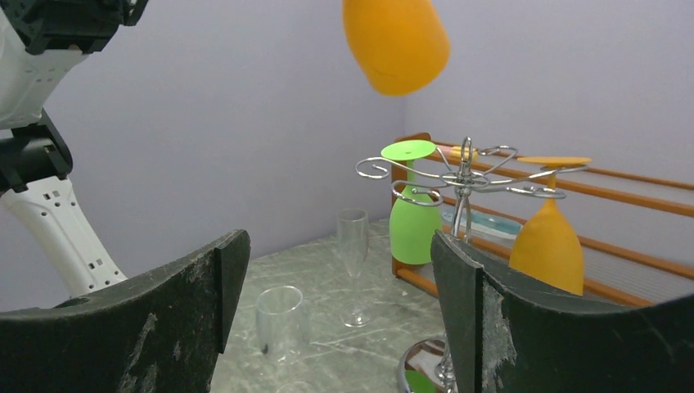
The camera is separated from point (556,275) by 38.8 cm.
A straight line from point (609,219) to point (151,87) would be 88.2 cm long.
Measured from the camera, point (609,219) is 61.3 cm away.
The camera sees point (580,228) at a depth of 65.4 cm.
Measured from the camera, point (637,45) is 53.7 cm away.
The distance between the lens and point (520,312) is 7.0 cm.
